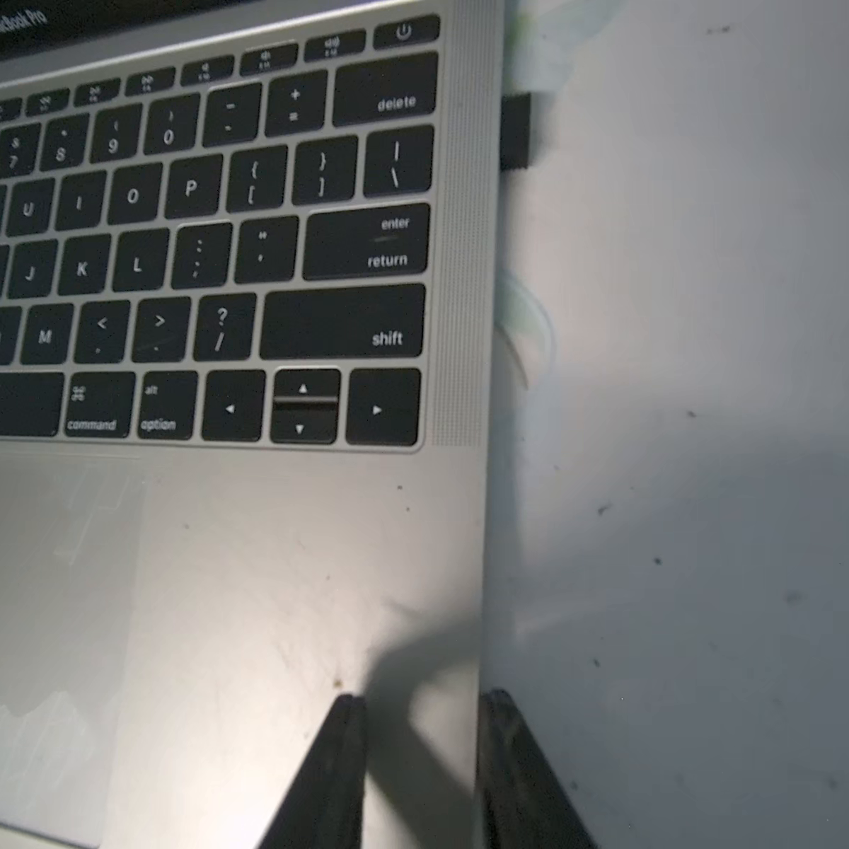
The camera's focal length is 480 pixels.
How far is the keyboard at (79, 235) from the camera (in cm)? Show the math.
Physical span ≈ 10.8 cm
Edge pixels: (74, 440), (84, 77)
Span in the image = √((84 - 74)² + (440 - 77)²) = 363 px
Distance from the camera = focal length · physical span / span in the image = 480 · 10.8 / 363 = 14.3 cm
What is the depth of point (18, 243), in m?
0.15
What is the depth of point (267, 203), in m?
0.13
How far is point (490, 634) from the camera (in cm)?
10.6
